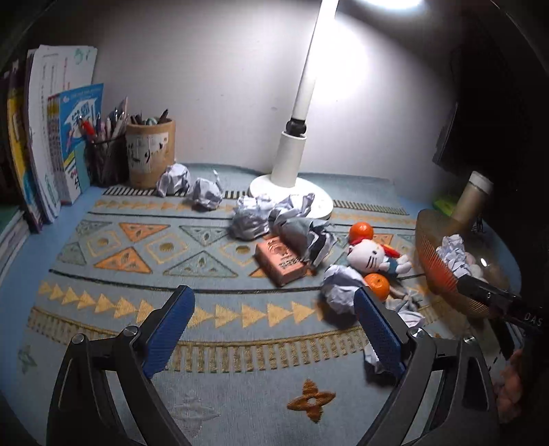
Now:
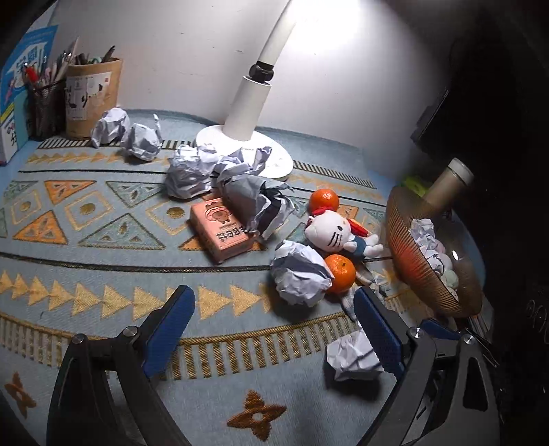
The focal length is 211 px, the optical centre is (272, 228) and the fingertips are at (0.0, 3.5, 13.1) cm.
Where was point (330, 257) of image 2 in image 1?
[368, 276]
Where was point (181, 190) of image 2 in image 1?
[246, 232]
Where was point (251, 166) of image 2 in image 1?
[300, 210]
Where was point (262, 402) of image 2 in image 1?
[316, 389]
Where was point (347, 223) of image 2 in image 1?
[381, 248]
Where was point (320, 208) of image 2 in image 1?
[358, 238]
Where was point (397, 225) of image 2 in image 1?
[423, 245]
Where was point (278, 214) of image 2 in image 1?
[324, 246]
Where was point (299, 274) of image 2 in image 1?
[343, 287]
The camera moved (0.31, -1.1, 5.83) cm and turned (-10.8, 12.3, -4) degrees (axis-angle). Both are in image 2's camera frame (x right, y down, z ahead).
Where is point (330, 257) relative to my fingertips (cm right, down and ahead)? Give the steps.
In image 1: (368, 276)
Lens distortion: too large to triangulate
Depth ≈ 19.9 cm
Right of the camera ≈ 5.7 cm
Down from the camera ≈ 2.8 cm
From the fingertips = (right, down, depth) − fingertips = (5.7, 2.8, 19.9) − (0.0, 3.5, 13.1) = (5.7, -0.7, 6.8) cm
Between the fingers? no
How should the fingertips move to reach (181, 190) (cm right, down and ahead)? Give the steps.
In image 1: (246, 232)
Lens distortion: too large to triangulate
Depth ≈ 19.7 cm
Right of the camera ≈ -9.2 cm
Down from the camera ≈ -3.9 cm
From the fingertips = (right, down, depth) − fingertips = (-9.2, -3.9, 19.7) − (0.0, 3.5, 13.1) = (-9.2, -7.4, 6.6) cm
Between the fingers? no
